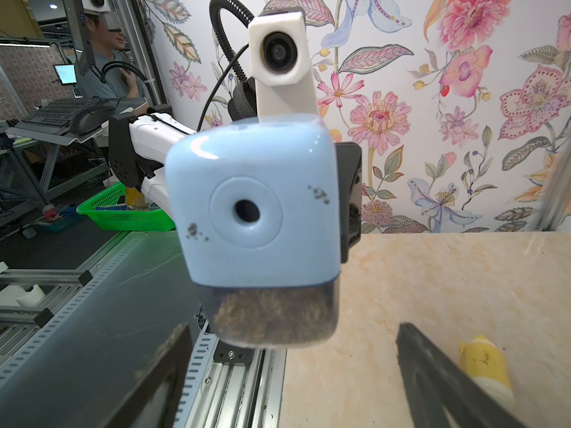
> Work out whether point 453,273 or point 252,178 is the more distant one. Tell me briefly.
Farther: point 453,273
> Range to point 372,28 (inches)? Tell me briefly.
Maybe 20.5 inches.
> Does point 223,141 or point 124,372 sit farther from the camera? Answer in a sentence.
Point 124,372 lies farther out.
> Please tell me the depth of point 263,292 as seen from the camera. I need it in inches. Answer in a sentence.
Point 263,292 sits about 3.2 inches away.
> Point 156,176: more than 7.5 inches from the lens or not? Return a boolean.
True
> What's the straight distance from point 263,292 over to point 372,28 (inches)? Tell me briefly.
About 25.2 inches apart.
